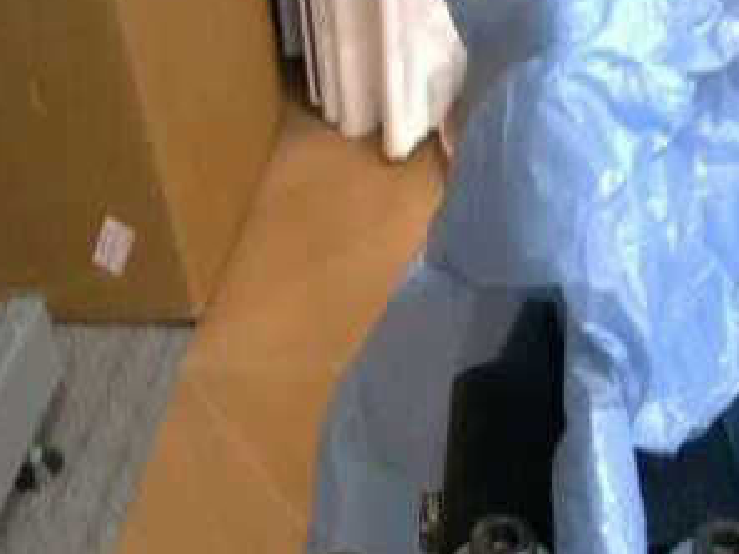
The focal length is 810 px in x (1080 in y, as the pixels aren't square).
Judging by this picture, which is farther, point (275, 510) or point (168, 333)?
point (168, 333)

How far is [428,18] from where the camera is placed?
39.64 inches

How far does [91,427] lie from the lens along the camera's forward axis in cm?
81.4

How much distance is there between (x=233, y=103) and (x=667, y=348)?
0.887 meters

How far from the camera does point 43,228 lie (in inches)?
35.03

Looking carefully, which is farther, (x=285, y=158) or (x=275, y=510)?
(x=285, y=158)

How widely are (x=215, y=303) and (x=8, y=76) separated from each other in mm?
248

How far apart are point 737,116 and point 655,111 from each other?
1.8 centimetres

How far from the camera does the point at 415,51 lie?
1.011m

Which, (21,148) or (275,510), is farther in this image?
(21,148)

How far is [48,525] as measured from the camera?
2.448 feet

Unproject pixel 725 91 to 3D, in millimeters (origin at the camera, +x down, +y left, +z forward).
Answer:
(-21, -52, 114)

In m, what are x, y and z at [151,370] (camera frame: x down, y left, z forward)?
(0.072, 0.213, 0.855)

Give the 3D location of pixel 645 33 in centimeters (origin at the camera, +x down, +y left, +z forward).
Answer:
(-2.6, -3.9, 11.0)

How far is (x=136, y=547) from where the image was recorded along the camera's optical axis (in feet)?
2.351

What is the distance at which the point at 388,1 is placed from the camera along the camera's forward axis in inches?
38.24

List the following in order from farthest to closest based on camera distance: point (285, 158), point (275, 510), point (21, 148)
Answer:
point (285, 158), point (21, 148), point (275, 510)

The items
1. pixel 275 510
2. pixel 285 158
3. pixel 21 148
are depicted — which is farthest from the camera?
pixel 285 158

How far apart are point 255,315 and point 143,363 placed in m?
0.116

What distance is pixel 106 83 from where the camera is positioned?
79.7cm

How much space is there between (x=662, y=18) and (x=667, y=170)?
1.7 centimetres

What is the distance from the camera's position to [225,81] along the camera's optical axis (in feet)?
3.053

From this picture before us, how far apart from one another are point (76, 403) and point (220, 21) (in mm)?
330
